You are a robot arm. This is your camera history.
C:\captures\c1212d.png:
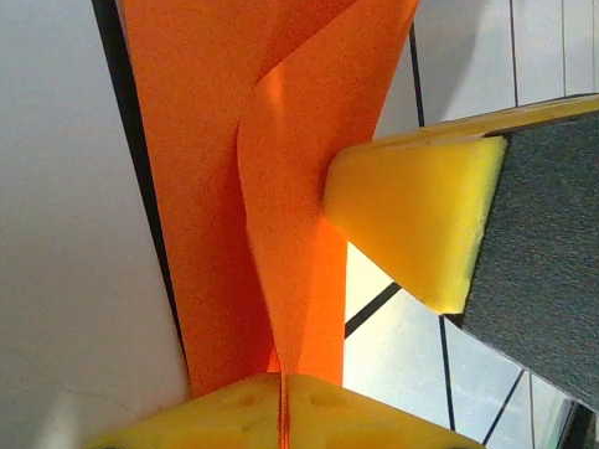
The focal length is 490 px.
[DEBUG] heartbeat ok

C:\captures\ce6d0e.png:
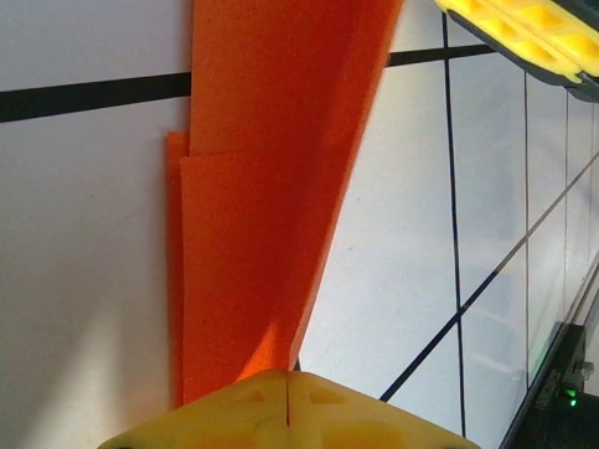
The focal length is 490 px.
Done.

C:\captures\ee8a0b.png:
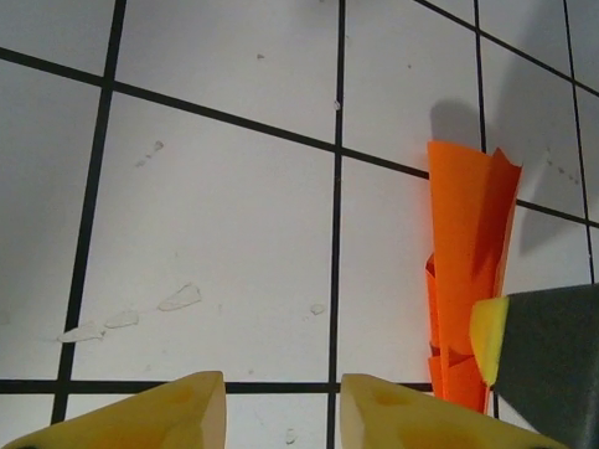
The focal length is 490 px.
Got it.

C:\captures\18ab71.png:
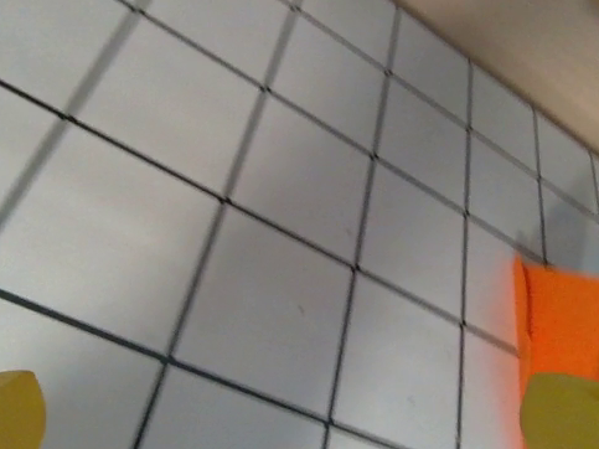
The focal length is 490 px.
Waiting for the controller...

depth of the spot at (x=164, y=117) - 29.4 centimeters
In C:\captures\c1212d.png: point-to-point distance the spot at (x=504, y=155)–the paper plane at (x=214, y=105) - 5.0 centimeters
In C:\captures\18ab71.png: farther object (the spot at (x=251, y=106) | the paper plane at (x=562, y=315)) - the paper plane at (x=562, y=315)
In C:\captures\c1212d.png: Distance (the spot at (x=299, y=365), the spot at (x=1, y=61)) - 7.9 centimeters
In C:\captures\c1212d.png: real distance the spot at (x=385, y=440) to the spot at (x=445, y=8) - 14.1 centimeters
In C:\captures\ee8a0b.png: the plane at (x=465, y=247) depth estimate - 24.3 centimeters
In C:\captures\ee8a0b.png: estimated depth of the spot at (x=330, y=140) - 21.6 centimeters
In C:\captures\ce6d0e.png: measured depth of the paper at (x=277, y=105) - 9.4 centimeters
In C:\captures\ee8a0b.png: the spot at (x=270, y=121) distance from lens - 20.0 centimeters
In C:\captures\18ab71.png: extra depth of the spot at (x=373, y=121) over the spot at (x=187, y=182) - 11.3 centimeters
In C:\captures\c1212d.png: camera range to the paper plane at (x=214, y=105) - 8.6 centimeters
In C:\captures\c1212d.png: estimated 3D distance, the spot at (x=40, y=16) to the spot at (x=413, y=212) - 6.8 centimeters
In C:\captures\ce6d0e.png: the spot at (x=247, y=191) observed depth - 9.2 centimeters
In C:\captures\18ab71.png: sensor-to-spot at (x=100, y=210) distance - 25.1 centimeters
